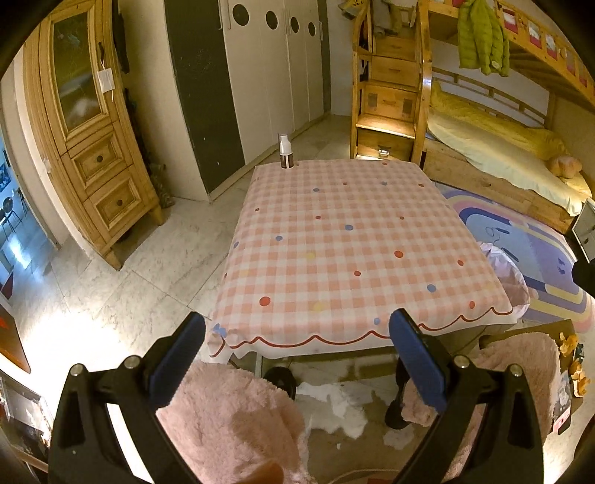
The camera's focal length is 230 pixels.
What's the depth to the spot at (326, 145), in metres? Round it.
1.73 m

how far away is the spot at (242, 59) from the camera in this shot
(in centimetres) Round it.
98 cm

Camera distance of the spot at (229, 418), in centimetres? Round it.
15 cm

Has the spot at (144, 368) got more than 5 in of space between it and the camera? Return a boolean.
False

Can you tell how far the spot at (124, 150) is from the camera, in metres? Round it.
0.77 m

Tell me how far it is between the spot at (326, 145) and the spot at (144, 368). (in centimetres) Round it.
193 cm

